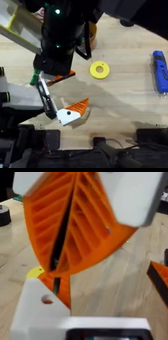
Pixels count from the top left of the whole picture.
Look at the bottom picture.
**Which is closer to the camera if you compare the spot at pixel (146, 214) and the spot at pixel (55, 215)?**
spot at pixel (146, 214)

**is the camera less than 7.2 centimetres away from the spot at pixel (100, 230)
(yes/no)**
no

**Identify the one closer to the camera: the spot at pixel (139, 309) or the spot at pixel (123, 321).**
spot at pixel (123, 321)

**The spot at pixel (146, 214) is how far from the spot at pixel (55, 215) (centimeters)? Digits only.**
6.5

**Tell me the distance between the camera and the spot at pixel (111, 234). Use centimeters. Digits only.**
10.9

